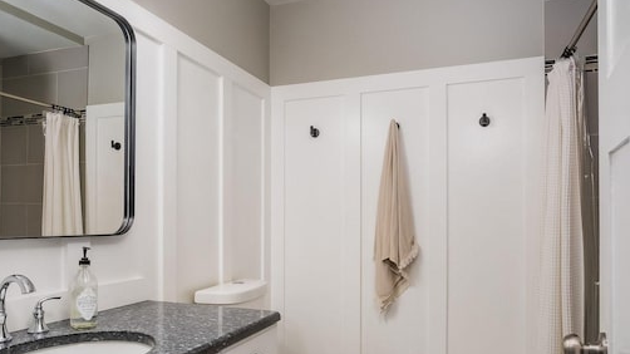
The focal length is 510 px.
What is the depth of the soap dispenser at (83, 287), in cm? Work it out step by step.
Endpoints: (83, 246), (83, 328)
Real span ≈ 23.7 cm
Span in pixels = 328 - 246 = 82 px
Depth = focal length · real span / span in pixels = 510 · 23.7 / 82 = 147.4 cm
